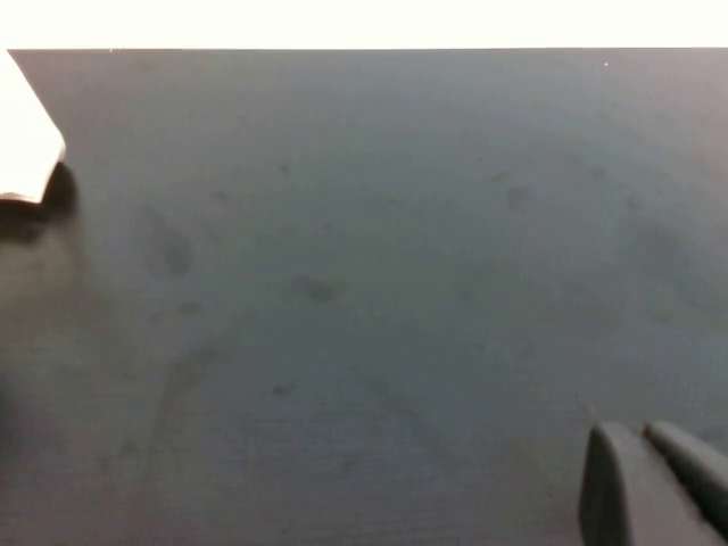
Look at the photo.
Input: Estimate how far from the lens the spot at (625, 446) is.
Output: I'd say 10.3 centimeters.
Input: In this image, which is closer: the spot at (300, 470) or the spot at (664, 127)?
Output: The spot at (300, 470), by the look of it.
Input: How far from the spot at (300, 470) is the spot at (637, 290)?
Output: I'd say 20.4 centimeters.
